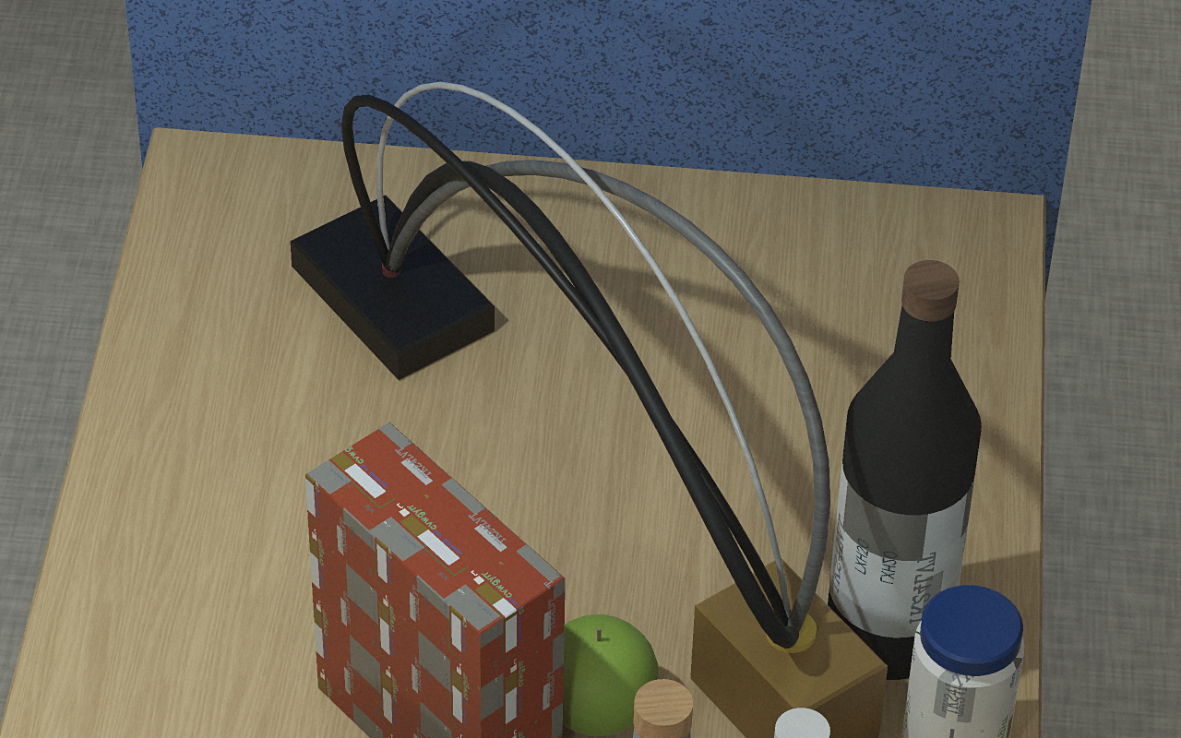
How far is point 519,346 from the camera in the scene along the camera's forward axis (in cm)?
233.0

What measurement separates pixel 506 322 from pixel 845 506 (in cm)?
35.6

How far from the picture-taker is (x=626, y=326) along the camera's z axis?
2.343 metres

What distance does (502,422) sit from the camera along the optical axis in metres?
2.284

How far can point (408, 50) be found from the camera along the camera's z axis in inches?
94.11

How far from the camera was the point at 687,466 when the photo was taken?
2.014 meters

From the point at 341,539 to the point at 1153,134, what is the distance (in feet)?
5.168

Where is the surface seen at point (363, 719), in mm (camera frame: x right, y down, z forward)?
(-132, 204, 2106)

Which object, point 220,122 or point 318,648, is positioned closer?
point 318,648

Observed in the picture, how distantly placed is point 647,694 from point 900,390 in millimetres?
258

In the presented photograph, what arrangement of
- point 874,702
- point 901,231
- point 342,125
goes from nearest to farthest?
point 874,702
point 342,125
point 901,231

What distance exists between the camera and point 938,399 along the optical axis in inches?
78.62

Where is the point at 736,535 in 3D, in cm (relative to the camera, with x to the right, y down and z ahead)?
(8.3, 9.5, 205.2)

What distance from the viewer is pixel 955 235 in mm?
2406

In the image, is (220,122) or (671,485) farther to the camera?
(220,122)

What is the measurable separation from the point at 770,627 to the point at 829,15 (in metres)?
0.487

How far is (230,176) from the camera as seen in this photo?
2432 millimetres
